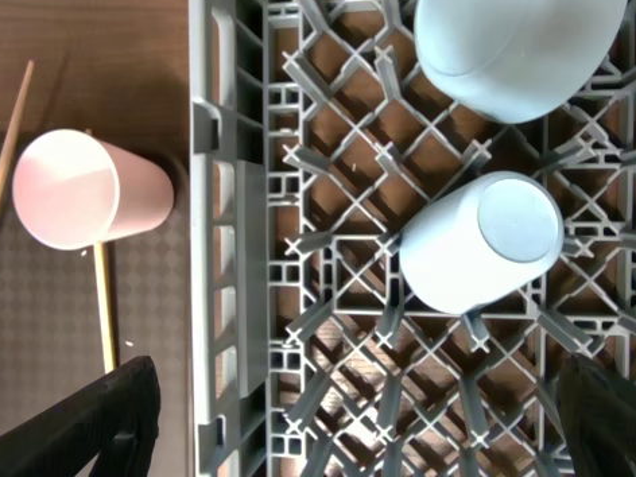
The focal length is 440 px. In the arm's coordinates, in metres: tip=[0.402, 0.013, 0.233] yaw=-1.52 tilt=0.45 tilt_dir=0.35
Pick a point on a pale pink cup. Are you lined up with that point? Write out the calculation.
Pale pink cup: at (92, 193)
Spot straight below the gripper: (407, 281)
Error right in the image ≈ -0.238 m
Error up in the image ≈ 0.064 m
Image right, in the arm's axes = (cos(yaw), sin(yaw)) = (cos(-1.52), sin(-1.52)) = (0.051, -0.999)
Image up, in the arm's axes = (-sin(yaw), cos(yaw)) = (0.999, 0.051)
Move = error right · image right + error up · image up = -0.238 · (0.051, -0.999) + 0.064 · (0.999, 0.051) = (0.052, 0.241) m
Target = tip + move = (0.402, 0.013) + (0.052, 0.241) = (0.454, 0.254) m
Length of the move = √(0.052² + 0.241²) = 0.247 m
Lined up (within 0.02 m)? 0.247 ≥ 0.02, so no
